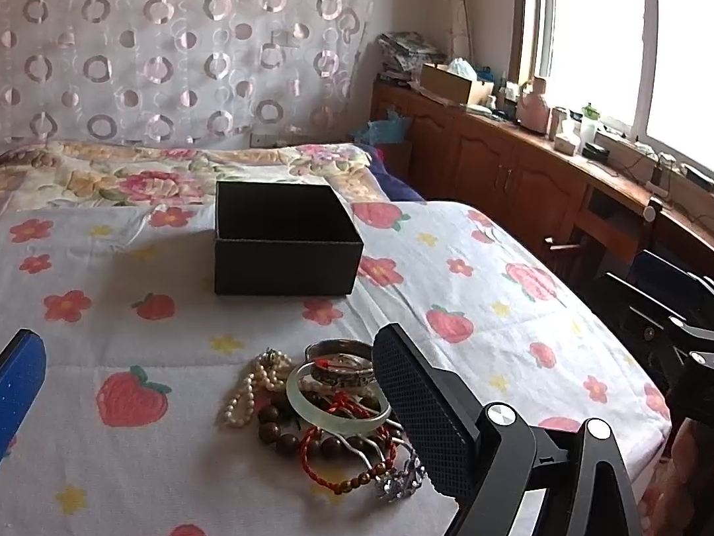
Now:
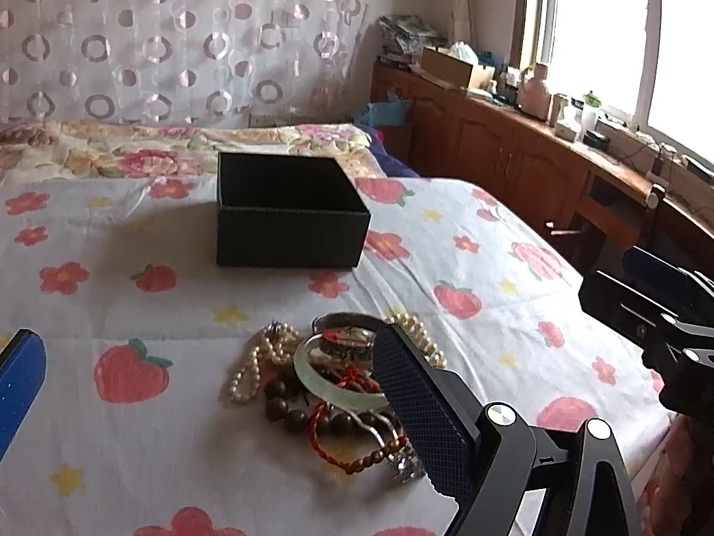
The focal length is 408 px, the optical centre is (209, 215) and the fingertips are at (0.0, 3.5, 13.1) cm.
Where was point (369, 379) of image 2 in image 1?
[359, 405]
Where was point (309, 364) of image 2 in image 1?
[300, 391]
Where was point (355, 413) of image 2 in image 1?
[344, 437]
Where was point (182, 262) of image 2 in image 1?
[181, 291]
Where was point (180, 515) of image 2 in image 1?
[177, 531]
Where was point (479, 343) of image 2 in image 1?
[469, 367]
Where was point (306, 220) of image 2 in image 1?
[303, 254]
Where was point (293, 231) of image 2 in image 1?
[290, 264]
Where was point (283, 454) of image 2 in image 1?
[275, 476]
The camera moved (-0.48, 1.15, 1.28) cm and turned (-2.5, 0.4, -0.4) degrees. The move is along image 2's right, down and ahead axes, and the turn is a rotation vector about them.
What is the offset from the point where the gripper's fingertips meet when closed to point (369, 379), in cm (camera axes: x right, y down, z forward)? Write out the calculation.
In image 1: (359, 405)
Lens distortion: significant, but it mostly cancels in the depth
Without the rotation = (359, 405) rotated by (2.5, -0.4, 0.4) degrees = (352, 384)
Shift in x = 352 − 369 = -17 px
Pixels from centre = 352 − 209 = 143 px
Depth = (focal length × move right − pixels from centre × move ahead) ÷ shift = (408 × (-0.48) − 143 × 1.28) ÷ (-17) = (-195.84 − 183.04) ÷ (-17) = -378.88 ÷ (-17) = 22.3 cm
Right of the camera ≈ 9.9 cm
Down from the camera ≈ 10.1 cm
From the fingertips = (right, down, depth) − fingertips = (9.9, 10.1, 22.3) − (0.0, 3.5, 13.1) = (9.9, 6.6, 9.2) cm
Between the fingers? no
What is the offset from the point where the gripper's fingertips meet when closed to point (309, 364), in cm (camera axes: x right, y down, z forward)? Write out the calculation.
In image 1: (300, 391)
Lens distortion: too large to triangulate
Estimated depth ≈ 23.3 cm
Right of the camera ≈ 6.1 cm
Down from the camera ≈ 9.1 cm
From the fingertips = (right, down, depth) − fingertips = (6.1, 9.1, 23.3) − (0.0, 3.5, 13.1) = (6.1, 5.6, 10.2) cm
Between the fingers? no
